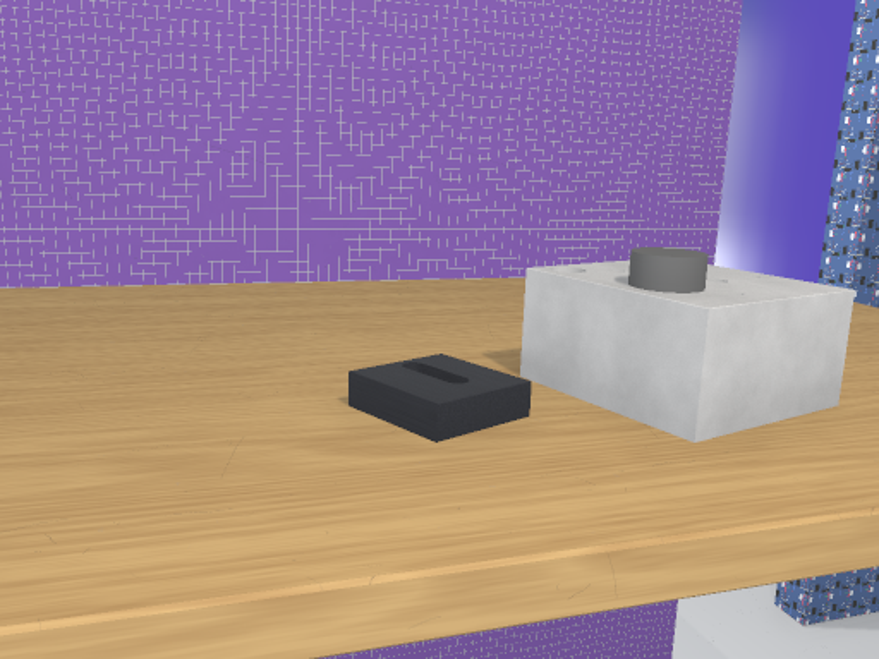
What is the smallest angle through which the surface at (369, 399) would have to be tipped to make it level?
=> 90 degrees.
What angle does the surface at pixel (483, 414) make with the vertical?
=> 0 degrees.
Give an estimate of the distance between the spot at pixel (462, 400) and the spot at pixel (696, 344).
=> 12.8 cm.
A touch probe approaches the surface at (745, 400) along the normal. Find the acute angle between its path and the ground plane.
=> 0 degrees.
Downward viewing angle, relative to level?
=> 13 degrees.
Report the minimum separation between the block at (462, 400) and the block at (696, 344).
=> 5.1 cm.
